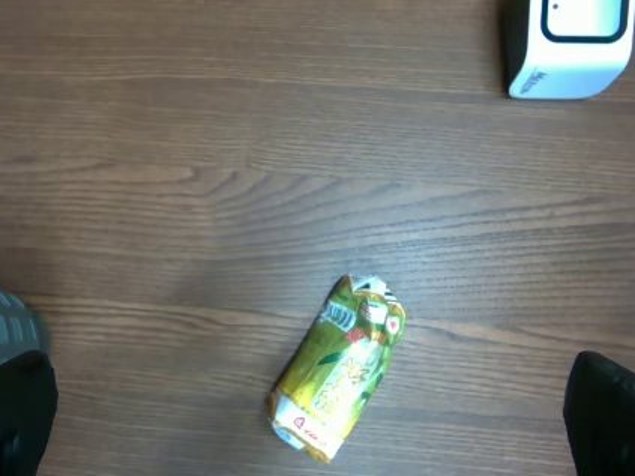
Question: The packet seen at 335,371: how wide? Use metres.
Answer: About 0.066m.

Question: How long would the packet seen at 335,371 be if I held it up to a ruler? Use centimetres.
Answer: About 13.7cm.

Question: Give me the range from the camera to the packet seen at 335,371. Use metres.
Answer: About 0.363m.

